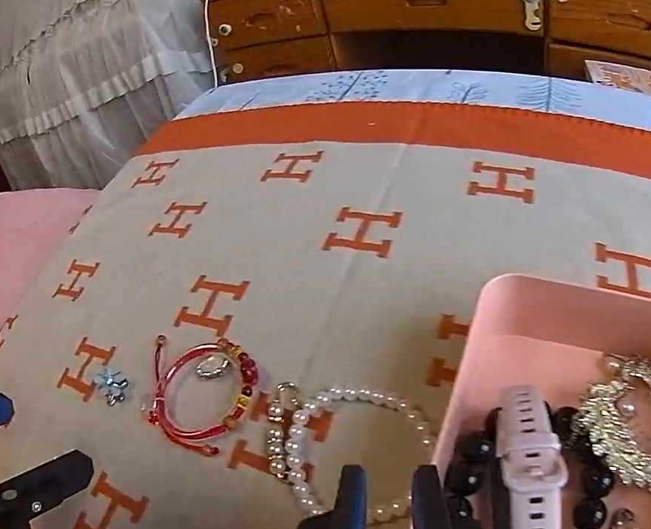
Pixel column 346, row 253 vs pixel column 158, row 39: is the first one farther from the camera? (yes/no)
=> No
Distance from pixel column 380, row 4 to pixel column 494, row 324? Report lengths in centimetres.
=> Roughly 93.4 cm
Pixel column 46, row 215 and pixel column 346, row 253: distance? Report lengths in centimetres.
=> Roughly 80.6 cm
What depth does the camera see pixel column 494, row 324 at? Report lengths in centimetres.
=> Roughly 20.8 cm
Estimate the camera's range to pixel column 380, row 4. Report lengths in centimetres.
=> Roughly 90.4 cm
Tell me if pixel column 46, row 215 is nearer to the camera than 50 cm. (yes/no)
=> No
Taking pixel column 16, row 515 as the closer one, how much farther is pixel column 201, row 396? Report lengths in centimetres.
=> Roughly 12.0 cm
